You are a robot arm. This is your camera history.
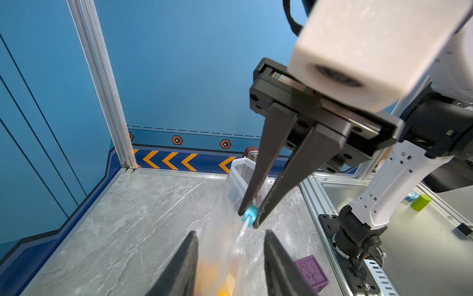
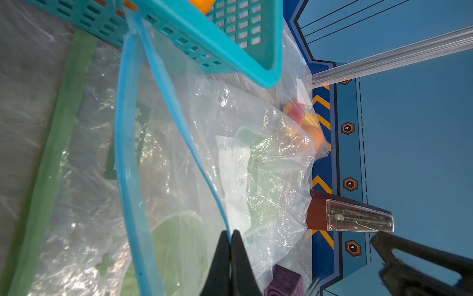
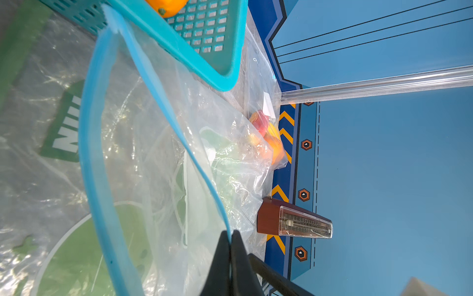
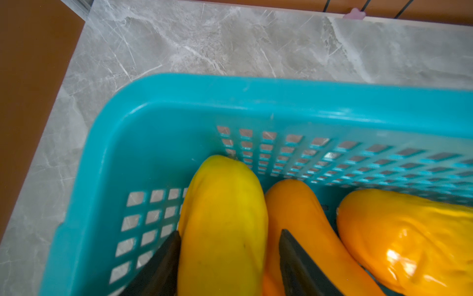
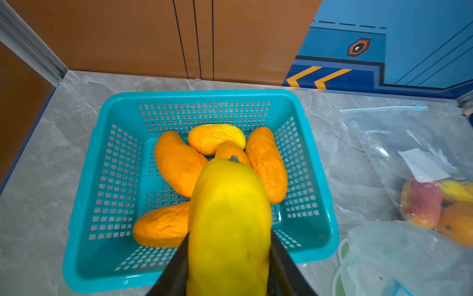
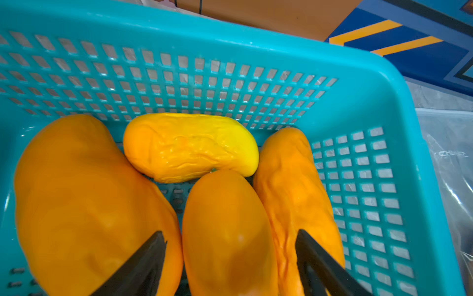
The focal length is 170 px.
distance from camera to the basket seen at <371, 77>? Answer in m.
Looks like 0.127 m.
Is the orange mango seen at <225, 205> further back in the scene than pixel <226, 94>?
no
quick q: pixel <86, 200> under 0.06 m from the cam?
no
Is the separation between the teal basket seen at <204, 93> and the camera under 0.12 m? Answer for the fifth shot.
no
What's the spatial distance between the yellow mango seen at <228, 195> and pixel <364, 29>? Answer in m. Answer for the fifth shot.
About 0.465 m apart.
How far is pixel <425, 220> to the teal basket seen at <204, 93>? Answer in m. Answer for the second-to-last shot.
Roughly 0.470 m.
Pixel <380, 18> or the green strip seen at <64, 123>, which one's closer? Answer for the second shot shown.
The green strip seen at <64, 123>, I think.
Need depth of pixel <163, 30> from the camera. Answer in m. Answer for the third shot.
Roughly 0.096 m from the viewpoint.
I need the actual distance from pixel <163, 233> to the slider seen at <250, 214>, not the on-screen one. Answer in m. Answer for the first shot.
Around 0.453 m, point to point.
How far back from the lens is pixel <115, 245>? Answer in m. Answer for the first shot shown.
Its depth is about 0.438 m.
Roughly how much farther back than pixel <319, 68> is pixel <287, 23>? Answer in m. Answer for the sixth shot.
Estimated 0.131 m.
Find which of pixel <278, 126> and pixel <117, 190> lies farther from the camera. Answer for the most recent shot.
Pixel <278, 126>, by depth.
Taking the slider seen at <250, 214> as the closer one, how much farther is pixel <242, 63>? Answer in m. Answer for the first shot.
The gap is 0.403 m.
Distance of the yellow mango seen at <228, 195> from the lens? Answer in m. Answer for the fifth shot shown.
Roughly 0.083 m from the viewpoint.
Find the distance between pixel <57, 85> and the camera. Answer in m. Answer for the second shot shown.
Somewhere near 0.115 m.
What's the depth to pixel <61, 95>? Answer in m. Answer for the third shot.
I'd estimate 0.136 m.
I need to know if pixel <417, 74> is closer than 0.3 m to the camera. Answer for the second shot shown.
no
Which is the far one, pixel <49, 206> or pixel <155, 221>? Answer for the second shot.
Pixel <155, 221>, it's more distant.
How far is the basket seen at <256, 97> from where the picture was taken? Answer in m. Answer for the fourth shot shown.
I'd say 0.059 m.
